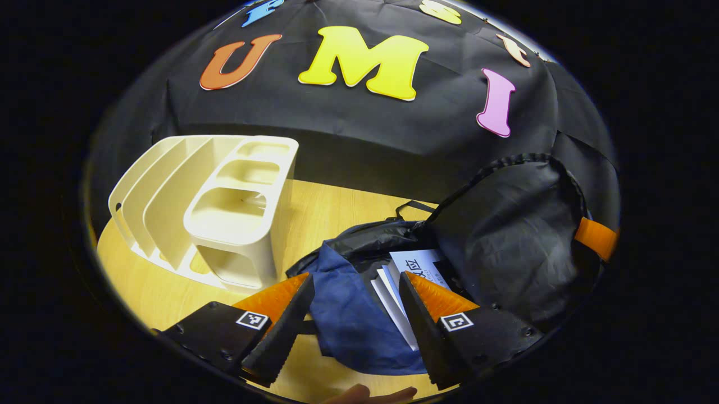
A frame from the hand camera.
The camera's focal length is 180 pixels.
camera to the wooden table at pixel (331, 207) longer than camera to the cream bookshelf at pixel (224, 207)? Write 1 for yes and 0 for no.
1
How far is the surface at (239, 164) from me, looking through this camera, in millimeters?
218 mm
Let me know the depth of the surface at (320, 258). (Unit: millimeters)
258 mm
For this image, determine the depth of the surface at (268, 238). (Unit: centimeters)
15.2 cm
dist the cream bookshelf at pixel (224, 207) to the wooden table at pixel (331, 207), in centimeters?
28.6 cm
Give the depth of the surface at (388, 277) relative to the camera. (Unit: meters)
0.236 m
